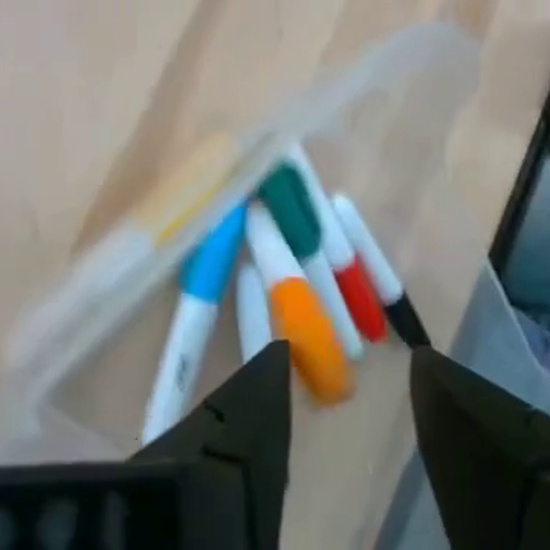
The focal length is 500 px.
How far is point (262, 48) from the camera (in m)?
0.168
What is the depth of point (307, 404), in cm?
20.3
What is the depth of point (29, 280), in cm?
13.7
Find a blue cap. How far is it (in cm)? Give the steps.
Position in the image: (205, 275)
Edges: (196, 297), (229, 213)
Size in pixels = sqrt((229 - 196)**2 + (297 - 213)**2) = 90 px
Actual size ~ 2.8 cm
Distance from the camera = focal length * actual size / size in pixels = 500 * 2.8 / 90 = 15.6 cm
